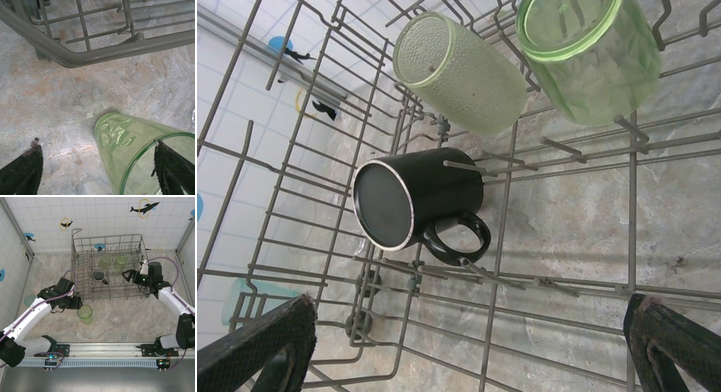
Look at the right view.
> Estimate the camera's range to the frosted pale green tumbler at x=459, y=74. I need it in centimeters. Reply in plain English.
The camera sees the frosted pale green tumbler at x=459, y=74 at a depth of 24.4 cm.
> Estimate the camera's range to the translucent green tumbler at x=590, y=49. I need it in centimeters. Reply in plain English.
The camera sees the translucent green tumbler at x=590, y=49 at a depth of 18.3 cm.
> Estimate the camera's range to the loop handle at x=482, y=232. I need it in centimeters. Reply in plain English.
The camera sees the loop handle at x=482, y=232 at a depth of 29.2 cm.
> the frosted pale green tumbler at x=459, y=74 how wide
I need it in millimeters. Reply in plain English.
A grasp on the frosted pale green tumbler at x=459, y=74 requires a jaw opening of about 69 mm.
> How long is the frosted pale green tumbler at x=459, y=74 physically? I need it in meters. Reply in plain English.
The estimated length of the frosted pale green tumbler at x=459, y=74 is 0.130 m.
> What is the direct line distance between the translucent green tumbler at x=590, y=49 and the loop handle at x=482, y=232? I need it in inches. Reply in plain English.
The direct distance between the translucent green tumbler at x=590, y=49 and the loop handle at x=482, y=232 works out to 6.7 in.
